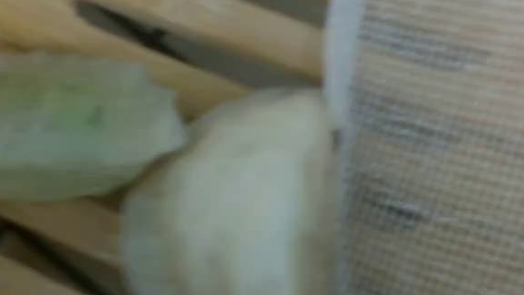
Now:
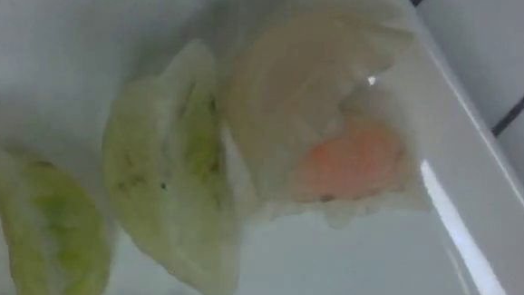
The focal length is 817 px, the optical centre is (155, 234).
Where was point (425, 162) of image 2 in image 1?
out of view
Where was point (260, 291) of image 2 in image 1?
out of view
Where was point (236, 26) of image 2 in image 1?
out of view
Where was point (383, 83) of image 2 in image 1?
out of view
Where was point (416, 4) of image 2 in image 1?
out of view
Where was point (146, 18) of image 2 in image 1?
out of view
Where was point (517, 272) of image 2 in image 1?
out of view
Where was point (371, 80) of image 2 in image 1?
out of view
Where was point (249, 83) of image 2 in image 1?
out of view
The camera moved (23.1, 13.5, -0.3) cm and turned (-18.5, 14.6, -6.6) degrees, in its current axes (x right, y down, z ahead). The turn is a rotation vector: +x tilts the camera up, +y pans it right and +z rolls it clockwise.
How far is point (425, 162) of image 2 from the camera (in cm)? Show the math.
Match in image 1: out of view, so can't triangulate
Depth ≈ 19.9 cm
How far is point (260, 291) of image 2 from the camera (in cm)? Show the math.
Match in image 1: out of view, so can't triangulate
Depth ≈ 20.1 cm
